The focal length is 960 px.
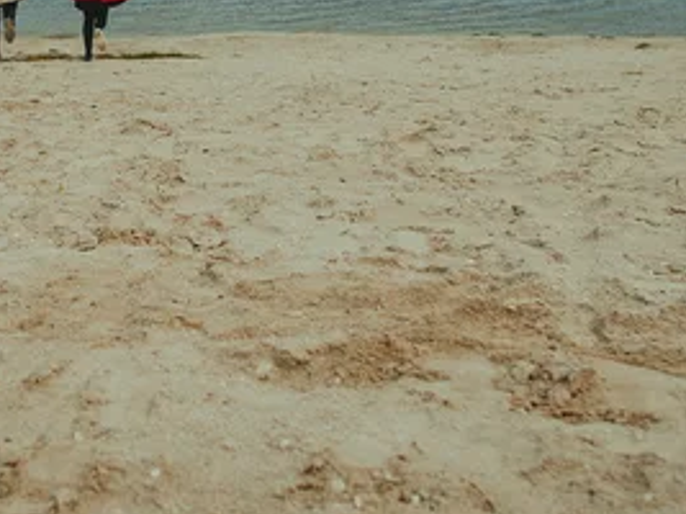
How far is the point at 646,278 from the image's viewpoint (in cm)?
584

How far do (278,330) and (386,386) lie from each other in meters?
0.79

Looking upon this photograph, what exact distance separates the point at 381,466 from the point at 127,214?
137 inches

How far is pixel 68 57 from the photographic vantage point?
14.6m

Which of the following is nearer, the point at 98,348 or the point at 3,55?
the point at 98,348

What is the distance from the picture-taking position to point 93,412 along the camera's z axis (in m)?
4.51

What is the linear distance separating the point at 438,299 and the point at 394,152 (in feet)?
10.0

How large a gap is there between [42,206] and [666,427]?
469cm

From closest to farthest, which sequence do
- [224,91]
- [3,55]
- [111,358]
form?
[111,358]
[224,91]
[3,55]

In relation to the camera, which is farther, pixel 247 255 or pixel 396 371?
pixel 247 255

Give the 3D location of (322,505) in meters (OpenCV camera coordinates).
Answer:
(-0.09, 0.98, 3.92)

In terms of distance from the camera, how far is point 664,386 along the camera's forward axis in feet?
15.5

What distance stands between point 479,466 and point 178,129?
6.00 m

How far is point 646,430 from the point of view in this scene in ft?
14.4

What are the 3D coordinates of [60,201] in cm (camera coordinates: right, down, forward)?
(-215, -42, 719)

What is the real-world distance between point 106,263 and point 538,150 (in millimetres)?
4118

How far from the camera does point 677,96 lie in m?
10.8

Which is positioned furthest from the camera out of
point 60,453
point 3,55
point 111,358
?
point 3,55

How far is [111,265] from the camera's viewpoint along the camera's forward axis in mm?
6070

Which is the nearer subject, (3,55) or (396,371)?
(396,371)

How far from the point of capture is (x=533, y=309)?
549cm

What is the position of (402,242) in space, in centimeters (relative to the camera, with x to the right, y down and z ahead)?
(39, -10, 642)

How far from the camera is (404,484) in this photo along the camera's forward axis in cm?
404
